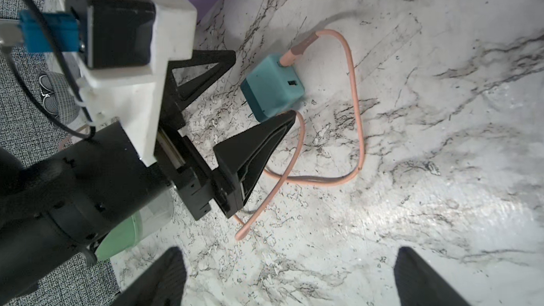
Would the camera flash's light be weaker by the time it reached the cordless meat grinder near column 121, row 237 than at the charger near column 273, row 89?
yes
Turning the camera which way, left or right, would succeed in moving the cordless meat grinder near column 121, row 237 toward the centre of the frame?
left
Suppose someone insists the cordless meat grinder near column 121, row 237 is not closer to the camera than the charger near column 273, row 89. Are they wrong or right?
right
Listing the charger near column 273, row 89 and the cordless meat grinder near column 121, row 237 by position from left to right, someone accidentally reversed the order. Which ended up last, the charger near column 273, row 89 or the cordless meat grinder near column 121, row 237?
the cordless meat grinder
